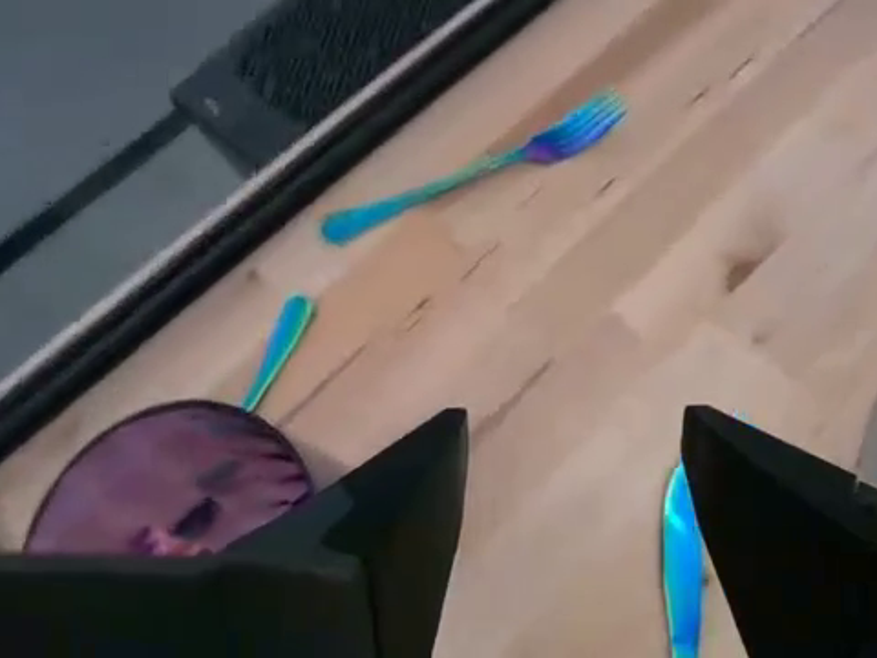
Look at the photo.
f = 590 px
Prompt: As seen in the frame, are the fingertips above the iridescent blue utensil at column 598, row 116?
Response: No.

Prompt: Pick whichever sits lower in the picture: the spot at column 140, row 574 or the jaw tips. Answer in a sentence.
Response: The spot at column 140, row 574 is lower in the picture.

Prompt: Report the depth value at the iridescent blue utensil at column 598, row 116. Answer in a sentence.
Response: The distance between the lens and the iridescent blue utensil at column 598, row 116 is 38.6 centimetres.

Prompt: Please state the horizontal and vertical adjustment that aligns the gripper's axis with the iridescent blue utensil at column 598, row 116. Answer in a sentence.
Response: Move the gripper 3.7 centimetres to the right and 5.8 centimetres up.

